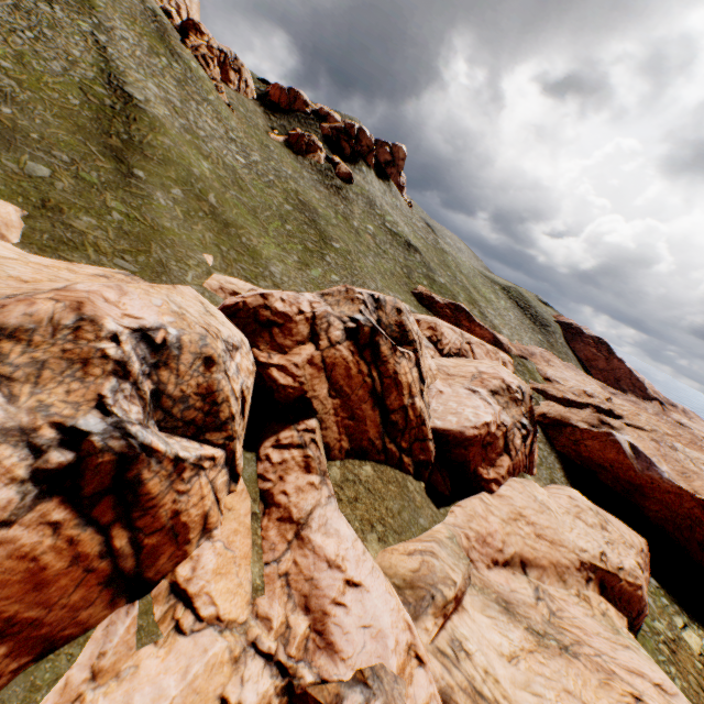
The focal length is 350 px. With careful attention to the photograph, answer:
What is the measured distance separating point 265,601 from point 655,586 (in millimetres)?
37494

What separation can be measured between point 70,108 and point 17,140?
6.90 metres

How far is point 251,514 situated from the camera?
52.7 ft

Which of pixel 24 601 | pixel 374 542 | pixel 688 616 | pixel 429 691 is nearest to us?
pixel 24 601

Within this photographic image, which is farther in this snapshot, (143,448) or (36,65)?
(36,65)

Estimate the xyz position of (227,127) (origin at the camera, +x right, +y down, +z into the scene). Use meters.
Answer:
(-15.61, -28.12, 44.00)

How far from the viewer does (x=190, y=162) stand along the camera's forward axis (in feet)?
103

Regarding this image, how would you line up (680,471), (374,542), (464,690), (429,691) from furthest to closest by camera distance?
(680,471), (374,542), (464,690), (429,691)

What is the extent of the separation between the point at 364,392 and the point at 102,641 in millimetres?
15543

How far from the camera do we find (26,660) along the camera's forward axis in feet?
31.2

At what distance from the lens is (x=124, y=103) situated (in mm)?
29969

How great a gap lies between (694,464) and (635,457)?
50.9 feet

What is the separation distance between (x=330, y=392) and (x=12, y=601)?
47.9 ft

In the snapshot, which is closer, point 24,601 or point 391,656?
point 24,601

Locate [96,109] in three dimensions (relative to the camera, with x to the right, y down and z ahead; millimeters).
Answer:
(-20196, -19154, 27797)

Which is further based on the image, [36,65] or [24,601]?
[36,65]

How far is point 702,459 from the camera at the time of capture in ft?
172

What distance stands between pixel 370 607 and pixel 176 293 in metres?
15.5

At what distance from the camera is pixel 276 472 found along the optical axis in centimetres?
1758

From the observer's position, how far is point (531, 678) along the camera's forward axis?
51.8 ft

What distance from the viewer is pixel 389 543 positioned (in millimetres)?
19016

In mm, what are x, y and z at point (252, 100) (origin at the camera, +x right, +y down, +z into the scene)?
(-16889, -42643, 59719)

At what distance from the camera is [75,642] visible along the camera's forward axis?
34.1ft
